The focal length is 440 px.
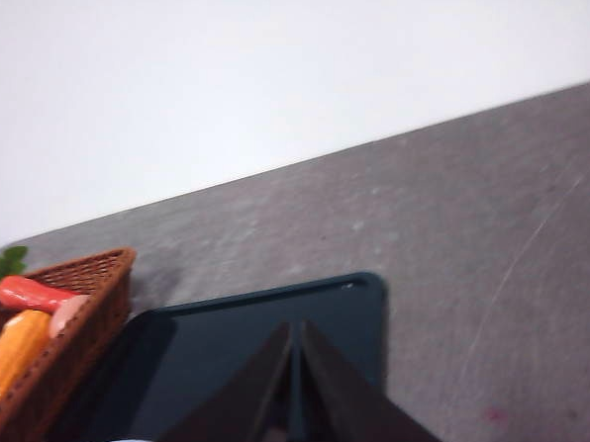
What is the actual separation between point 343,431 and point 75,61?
0.85 meters

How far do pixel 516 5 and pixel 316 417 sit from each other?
69.2cm

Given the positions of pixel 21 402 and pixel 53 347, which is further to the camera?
pixel 53 347

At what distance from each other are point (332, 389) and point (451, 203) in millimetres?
420

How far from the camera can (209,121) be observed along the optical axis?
0.78 metres

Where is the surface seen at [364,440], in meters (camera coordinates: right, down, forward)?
(0.010, 0.033, 0.067)

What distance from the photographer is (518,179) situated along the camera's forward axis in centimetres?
46.4

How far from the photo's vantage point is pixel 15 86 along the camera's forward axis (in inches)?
31.81

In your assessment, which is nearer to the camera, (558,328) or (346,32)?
(558,328)

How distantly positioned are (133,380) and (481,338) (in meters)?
0.29

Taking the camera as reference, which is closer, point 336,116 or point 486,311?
point 486,311

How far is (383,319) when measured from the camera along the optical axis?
0.34 m

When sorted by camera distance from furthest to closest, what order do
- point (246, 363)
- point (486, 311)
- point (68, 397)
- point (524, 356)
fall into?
point (68, 397) → point (486, 311) → point (524, 356) → point (246, 363)

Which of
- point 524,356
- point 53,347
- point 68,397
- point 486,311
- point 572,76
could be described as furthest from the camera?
point 572,76

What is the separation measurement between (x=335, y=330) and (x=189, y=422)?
0.947 feet

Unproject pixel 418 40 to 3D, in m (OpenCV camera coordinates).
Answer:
(0.180, -0.265, 0.658)

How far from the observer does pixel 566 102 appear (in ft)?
1.95

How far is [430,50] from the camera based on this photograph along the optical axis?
0.66 m

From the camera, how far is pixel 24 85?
80.4 cm

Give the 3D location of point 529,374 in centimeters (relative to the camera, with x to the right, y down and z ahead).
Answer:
(13.8, 9.0, 26.3)

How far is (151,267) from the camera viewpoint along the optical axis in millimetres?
599

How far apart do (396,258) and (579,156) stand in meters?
0.23

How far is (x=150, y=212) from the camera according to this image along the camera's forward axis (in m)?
0.83
